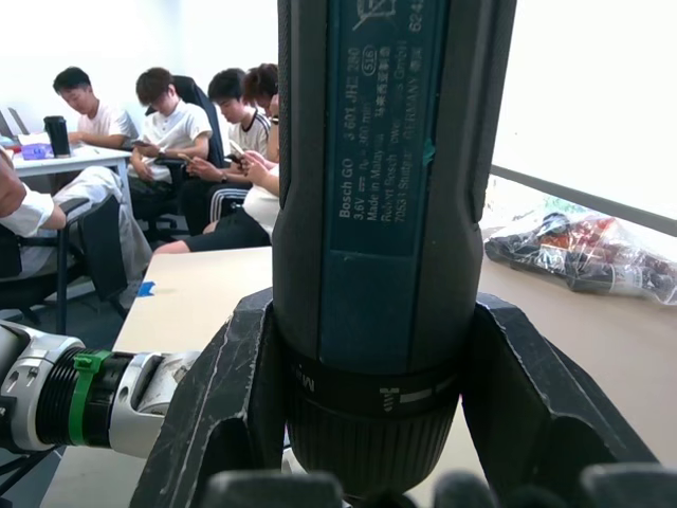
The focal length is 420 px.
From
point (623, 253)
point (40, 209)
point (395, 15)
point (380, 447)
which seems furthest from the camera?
point (40, 209)

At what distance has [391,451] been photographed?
0.077m

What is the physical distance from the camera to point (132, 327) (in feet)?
1.491

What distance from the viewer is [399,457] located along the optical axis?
0.256ft

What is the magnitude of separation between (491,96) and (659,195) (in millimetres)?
864

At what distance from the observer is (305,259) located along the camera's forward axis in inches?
2.61

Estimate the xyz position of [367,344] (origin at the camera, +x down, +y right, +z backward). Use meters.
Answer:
(0.015, 0.004, -0.067)

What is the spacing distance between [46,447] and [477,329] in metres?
0.283

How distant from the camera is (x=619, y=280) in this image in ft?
1.729

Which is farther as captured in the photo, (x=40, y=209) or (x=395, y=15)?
(x=40, y=209)

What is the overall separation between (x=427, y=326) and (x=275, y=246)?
0.029 meters

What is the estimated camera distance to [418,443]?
78 mm

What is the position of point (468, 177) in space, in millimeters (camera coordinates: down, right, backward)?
(-11, 19, -62)

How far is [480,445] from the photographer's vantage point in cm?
7.6

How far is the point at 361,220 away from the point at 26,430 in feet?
0.879

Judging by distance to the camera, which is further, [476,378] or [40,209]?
[40,209]

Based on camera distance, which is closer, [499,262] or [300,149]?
[300,149]

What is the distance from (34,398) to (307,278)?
0.247 meters

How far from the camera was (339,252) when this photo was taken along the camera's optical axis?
64mm

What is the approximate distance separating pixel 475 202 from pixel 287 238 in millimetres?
30

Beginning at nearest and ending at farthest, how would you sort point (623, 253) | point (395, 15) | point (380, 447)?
1. point (395, 15)
2. point (380, 447)
3. point (623, 253)

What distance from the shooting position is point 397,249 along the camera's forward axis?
62 mm

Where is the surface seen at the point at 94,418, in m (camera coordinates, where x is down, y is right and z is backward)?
(0.094, -0.140, -0.234)
